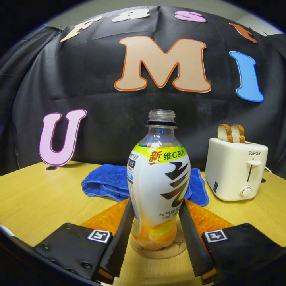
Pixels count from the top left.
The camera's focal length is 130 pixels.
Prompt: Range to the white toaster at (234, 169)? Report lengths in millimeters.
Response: 202 millimeters

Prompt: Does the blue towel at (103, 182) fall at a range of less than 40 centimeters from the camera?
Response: yep

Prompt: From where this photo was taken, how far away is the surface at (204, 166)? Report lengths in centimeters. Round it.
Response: 43 centimeters

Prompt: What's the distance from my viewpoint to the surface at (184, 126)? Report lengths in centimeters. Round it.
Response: 42 centimeters

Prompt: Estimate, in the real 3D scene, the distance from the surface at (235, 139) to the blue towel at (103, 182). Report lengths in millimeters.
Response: 364 millimeters

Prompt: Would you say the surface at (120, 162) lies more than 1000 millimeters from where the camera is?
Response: nope

